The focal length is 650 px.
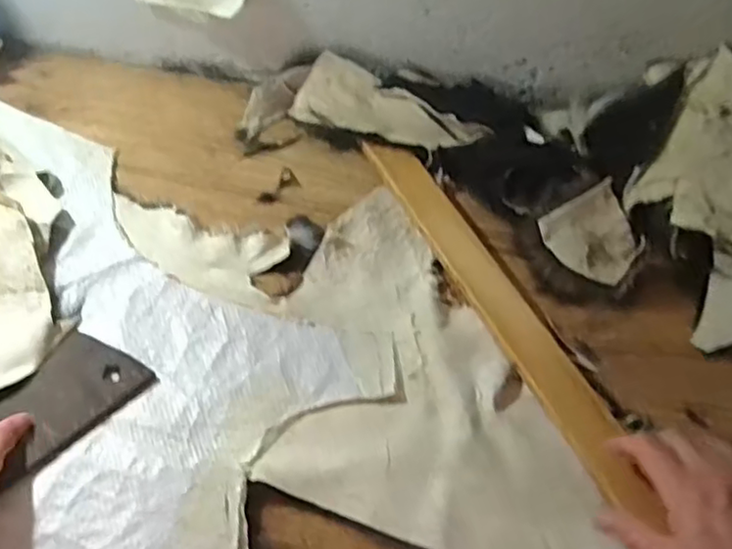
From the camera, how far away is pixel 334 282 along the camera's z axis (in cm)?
62.1

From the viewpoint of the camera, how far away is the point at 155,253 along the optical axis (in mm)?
615

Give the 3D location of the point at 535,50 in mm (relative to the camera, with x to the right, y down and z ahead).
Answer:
(173, -237, 717)

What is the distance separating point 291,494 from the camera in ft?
1.638

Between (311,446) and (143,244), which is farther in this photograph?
(143,244)

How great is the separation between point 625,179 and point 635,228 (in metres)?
0.055

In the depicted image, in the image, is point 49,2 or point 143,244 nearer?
point 143,244

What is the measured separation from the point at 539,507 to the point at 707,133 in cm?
39.2

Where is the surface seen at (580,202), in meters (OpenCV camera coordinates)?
(0.204, -0.071, 0.673)

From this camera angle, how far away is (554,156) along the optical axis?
2.251ft

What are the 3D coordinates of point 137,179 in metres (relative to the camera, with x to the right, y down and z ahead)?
(-0.247, -0.103, 0.671)

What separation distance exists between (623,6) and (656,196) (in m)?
0.184

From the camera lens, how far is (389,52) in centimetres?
73.5

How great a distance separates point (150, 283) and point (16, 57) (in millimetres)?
407

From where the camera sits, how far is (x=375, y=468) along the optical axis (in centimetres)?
52.0

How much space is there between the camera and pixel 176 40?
748 mm

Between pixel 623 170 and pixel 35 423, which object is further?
pixel 623 170

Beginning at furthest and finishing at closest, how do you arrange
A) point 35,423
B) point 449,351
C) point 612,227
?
point 612,227 > point 449,351 > point 35,423

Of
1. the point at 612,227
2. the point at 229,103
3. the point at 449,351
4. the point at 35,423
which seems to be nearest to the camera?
the point at 35,423

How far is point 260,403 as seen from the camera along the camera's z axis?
0.538 m

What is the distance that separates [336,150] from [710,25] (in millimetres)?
373

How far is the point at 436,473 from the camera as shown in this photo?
0.521m

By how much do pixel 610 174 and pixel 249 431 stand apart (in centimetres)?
44.7
